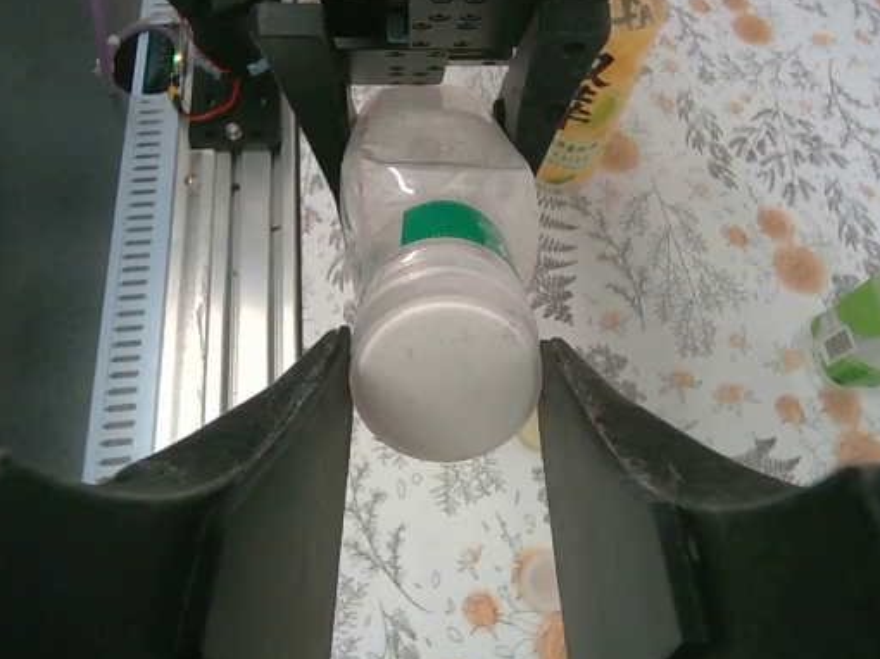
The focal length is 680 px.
The width across the white cap at pixel (447,359) works out to 1.5 inches.
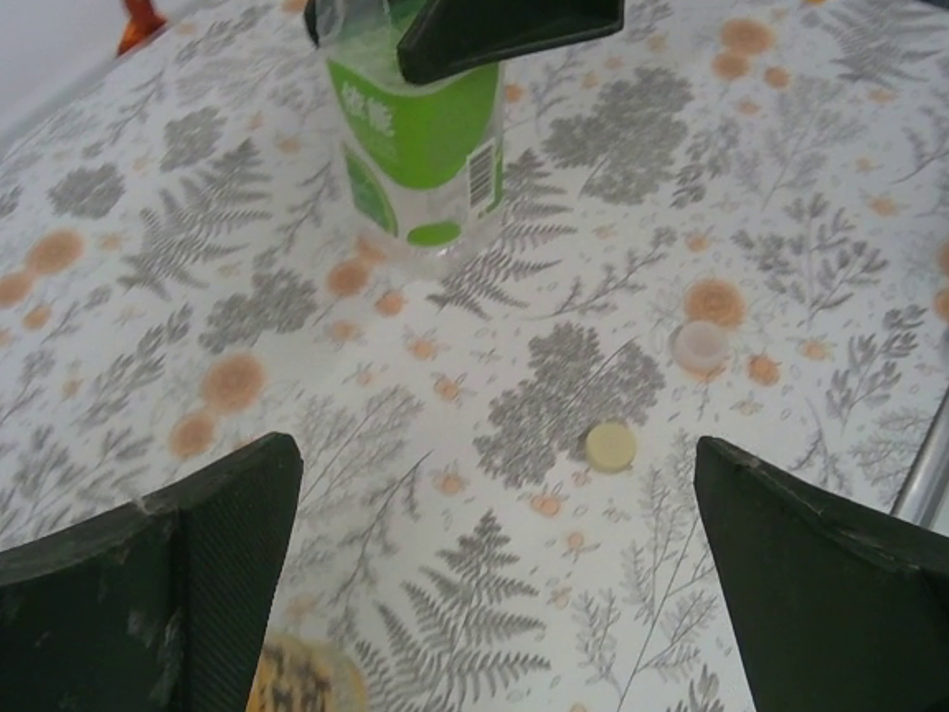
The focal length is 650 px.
The width across the yellowish cap at pixel (611,446) works out to 1.2 inches.
